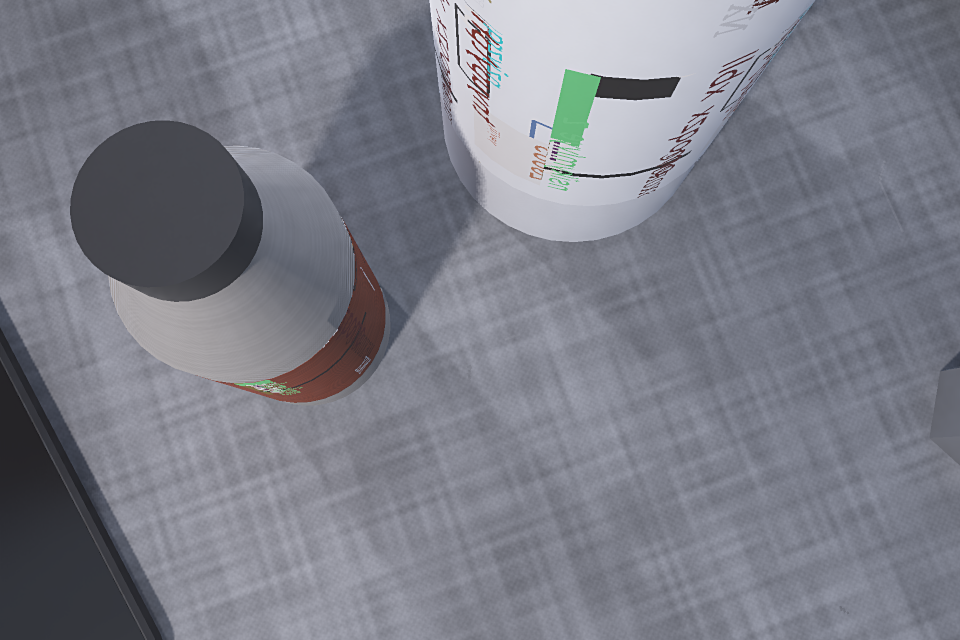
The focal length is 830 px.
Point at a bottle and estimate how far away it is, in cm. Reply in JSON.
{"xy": [230, 263], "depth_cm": 14.6}
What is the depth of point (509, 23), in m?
0.155
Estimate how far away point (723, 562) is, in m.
0.260
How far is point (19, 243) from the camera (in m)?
0.278
